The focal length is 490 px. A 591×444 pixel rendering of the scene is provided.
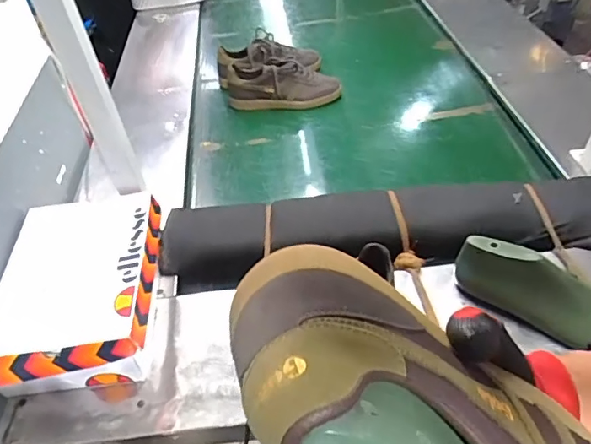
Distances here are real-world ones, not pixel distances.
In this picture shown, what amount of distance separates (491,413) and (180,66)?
178.2 centimetres

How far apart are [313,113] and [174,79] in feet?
2.584

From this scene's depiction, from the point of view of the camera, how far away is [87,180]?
1.065m

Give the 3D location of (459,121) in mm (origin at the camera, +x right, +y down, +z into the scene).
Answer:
(390, -241, 1190)

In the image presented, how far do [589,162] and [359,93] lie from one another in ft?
1.941

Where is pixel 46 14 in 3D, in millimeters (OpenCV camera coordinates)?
(-333, -277, 643)

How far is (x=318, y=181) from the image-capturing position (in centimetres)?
111.1

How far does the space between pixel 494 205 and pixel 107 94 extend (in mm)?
686

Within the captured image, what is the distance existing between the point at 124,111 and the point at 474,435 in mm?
1195

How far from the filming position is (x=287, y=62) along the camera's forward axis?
1.247 metres

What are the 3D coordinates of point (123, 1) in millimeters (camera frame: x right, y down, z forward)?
(-645, -827, 1813)

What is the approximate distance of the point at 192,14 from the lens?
1756mm

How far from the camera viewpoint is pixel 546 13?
2.488 m

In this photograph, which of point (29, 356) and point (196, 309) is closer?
point (29, 356)

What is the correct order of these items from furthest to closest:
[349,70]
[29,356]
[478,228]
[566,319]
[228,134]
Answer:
[349,70]
[228,134]
[478,228]
[566,319]
[29,356]

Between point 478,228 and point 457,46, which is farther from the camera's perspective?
point 457,46

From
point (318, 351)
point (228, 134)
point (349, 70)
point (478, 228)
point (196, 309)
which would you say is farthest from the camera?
point (349, 70)

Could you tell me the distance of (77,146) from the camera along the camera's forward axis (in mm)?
1058

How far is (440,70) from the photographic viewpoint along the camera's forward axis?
134.4 cm

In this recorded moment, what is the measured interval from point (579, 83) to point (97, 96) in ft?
3.597

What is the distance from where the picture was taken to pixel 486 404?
0.221m

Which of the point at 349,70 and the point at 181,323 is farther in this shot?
the point at 349,70

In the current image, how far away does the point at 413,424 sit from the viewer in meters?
0.188
